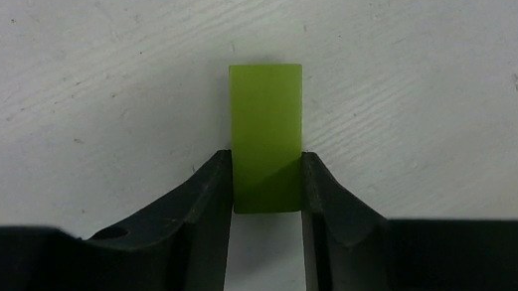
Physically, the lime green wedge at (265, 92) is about 5 cm in length.
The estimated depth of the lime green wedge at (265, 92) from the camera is 14 cm.
